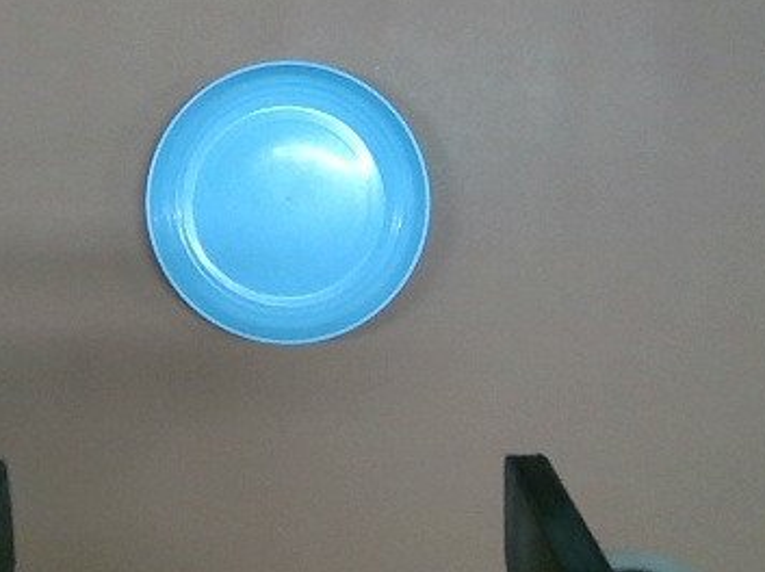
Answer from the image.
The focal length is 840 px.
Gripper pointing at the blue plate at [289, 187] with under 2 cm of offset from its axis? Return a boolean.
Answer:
True
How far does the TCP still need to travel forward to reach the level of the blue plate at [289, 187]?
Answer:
44.1 cm
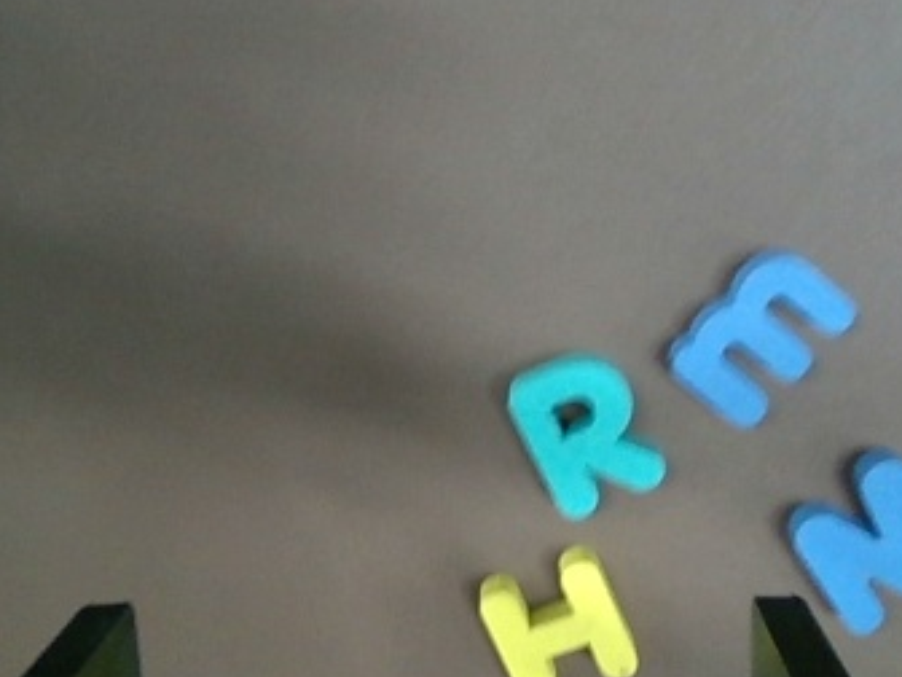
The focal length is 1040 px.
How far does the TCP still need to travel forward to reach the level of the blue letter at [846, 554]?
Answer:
7.1 cm
